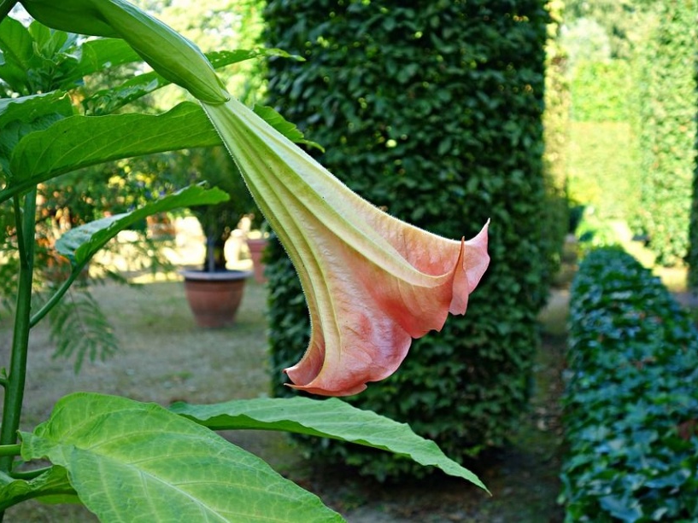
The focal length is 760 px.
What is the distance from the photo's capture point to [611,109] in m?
17.1

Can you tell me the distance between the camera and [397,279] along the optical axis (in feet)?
1.97

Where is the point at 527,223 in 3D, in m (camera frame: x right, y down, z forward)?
(0.91, -0.19, 3.87)

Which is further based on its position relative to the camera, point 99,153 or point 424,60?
point 424,60

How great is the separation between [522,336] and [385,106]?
138cm

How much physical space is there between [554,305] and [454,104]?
22.0 feet

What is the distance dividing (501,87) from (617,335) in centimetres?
136

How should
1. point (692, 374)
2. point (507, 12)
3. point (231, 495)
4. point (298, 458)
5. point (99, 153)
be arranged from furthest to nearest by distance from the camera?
point (298, 458), point (507, 12), point (692, 374), point (99, 153), point (231, 495)

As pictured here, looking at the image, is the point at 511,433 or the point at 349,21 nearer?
the point at 349,21

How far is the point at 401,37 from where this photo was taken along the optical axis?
3463 mm

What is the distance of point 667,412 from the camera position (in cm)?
254

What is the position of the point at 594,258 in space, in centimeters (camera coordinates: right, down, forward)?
(222, -3, 693)

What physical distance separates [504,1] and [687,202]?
306 inches

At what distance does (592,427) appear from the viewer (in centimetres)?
266

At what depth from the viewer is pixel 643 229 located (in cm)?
1246

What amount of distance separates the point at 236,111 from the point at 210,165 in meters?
7.02

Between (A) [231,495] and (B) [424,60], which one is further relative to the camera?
(B) [424,60]

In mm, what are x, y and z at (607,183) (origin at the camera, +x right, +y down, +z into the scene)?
(5304, -1616, 15703)

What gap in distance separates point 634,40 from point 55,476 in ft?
49.9

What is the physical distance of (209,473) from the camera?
2.03 feet

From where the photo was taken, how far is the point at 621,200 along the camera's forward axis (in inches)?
605

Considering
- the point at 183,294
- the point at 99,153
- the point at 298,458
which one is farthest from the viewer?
the point at 183,294

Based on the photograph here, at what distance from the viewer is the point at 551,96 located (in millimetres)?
8141
